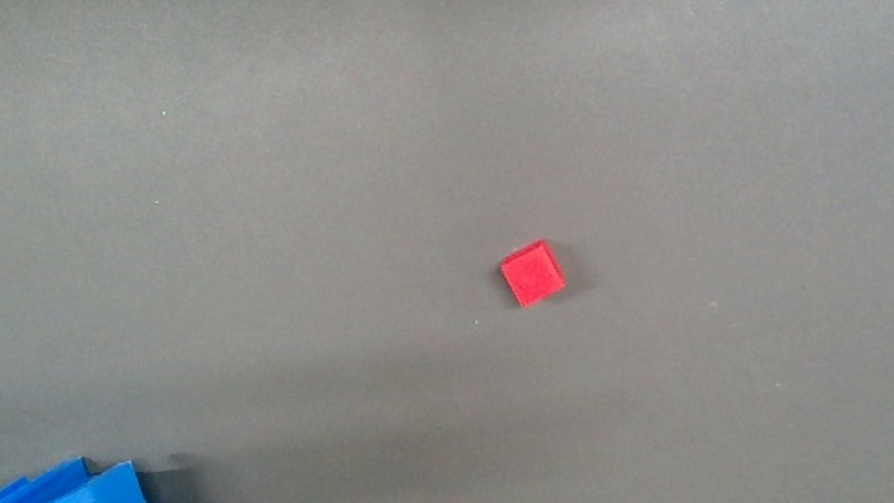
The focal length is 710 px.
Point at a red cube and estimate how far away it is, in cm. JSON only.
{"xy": [532, 275], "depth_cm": 55.2}
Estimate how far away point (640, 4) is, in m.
0.519
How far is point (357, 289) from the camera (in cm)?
57.6
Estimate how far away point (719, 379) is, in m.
0.579
